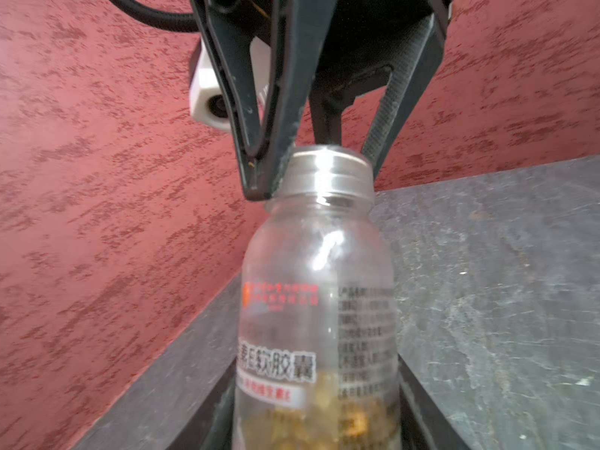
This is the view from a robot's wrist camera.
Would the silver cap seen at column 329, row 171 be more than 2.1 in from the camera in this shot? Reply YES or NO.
YES

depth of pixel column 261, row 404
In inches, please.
2.4 in

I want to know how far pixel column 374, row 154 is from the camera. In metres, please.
0.104 m

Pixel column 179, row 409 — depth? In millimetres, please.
329 mm

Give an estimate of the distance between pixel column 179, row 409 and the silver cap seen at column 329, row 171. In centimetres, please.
37.9 cm

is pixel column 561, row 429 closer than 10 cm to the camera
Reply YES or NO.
NO

